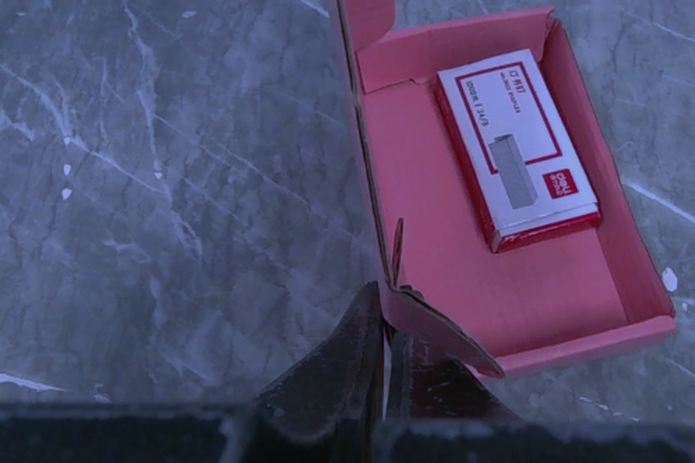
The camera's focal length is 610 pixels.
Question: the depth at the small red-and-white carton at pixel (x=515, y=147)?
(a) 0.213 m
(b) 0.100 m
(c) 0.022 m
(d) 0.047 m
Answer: (a) 0.213 m

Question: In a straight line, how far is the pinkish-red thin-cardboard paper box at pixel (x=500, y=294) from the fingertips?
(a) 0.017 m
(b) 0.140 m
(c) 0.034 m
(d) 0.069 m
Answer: (d) 0.069 m

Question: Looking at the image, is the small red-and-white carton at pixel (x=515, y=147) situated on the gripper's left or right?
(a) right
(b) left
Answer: (a) right

